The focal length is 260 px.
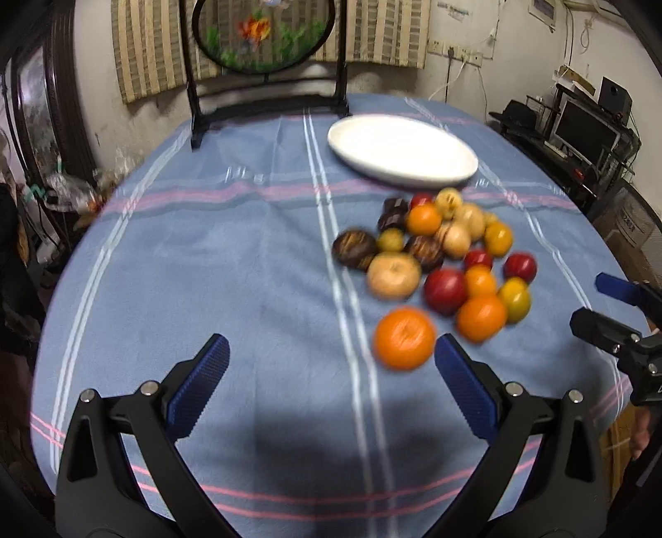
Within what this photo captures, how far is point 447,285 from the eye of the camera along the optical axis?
188 millimetres

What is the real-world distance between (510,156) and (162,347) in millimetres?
682

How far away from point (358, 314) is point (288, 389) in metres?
0.083

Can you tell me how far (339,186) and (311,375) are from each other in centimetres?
24.5

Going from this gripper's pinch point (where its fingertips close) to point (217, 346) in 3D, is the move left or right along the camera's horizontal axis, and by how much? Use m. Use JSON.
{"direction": "left", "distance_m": 0.048}

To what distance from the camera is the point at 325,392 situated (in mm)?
162

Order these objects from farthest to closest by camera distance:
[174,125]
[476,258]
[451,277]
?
1. [174,125]
2. [476,258]
3. [451,277]

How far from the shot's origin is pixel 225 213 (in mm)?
284

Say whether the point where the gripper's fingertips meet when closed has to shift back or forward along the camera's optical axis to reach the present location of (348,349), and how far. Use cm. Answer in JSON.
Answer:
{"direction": "forward", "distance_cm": 5.4}

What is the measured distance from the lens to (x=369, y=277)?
8.32 inches

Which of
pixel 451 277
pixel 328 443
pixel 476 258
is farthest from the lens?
pixel 476 258

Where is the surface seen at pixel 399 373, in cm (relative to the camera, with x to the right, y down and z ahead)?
(5.1, 8.2, 17.0)

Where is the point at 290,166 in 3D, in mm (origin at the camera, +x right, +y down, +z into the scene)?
(-61, -146, 362)

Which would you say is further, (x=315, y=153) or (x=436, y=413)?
(x=315, y=153)

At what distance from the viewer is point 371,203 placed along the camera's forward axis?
306mm

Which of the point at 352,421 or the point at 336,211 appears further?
the point at 336,211

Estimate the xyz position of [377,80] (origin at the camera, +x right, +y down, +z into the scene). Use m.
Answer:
(0.228, -0.873, 0.975)

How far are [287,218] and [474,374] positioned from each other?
0.808ft

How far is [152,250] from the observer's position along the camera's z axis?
9.79 inches

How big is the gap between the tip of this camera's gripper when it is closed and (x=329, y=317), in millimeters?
75

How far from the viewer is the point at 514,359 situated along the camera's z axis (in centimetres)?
16.9

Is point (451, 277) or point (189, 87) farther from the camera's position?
point (189, 87)

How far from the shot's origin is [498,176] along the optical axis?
37.0 centimetres

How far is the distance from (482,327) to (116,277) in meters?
0.372

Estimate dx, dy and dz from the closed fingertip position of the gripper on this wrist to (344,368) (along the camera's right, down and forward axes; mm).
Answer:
(10, 42, 44)

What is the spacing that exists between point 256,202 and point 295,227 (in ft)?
0.208

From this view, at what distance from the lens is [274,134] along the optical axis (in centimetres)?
44.2
